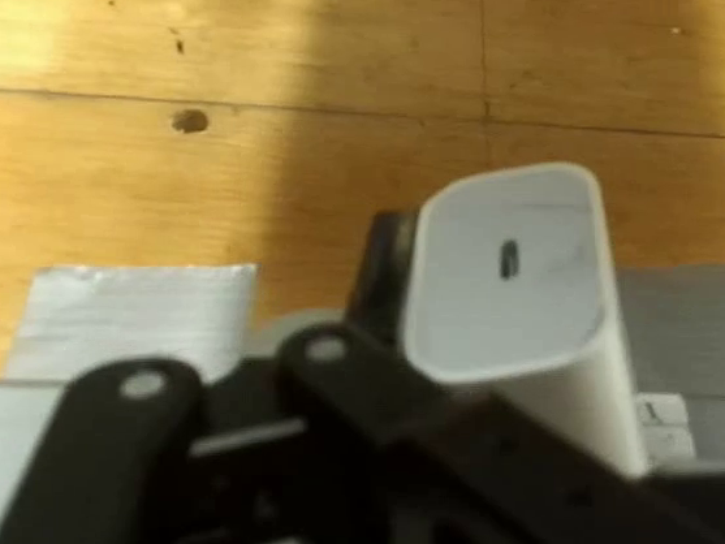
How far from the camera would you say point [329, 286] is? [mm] About 230 mm
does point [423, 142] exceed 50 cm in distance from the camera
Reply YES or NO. NO
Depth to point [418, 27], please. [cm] About 30.2 cm
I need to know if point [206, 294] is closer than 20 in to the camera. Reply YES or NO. YES
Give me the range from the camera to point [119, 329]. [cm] About 22.1 cm
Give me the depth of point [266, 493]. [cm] About 11.9 cm
